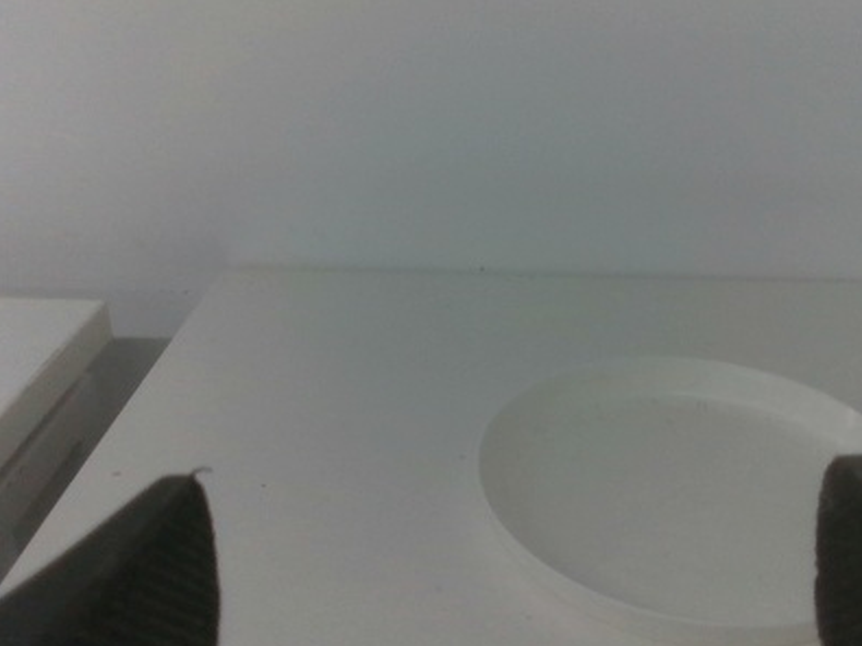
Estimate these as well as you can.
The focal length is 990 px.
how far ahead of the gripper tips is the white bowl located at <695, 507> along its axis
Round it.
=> 10 in.
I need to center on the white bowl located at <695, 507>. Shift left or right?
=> Right.
